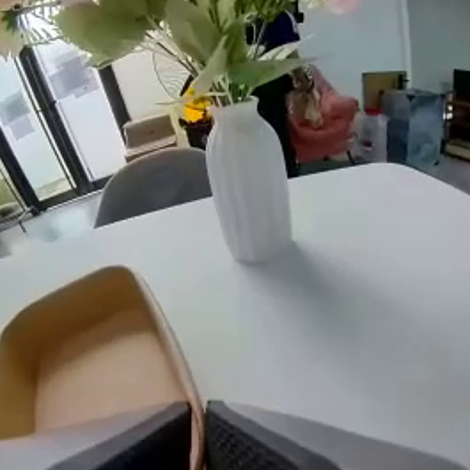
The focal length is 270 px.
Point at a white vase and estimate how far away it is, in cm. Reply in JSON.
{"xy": [243, 148], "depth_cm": 17.0}
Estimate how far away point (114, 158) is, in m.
3.11
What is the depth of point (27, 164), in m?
3.00
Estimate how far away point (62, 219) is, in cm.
294.0
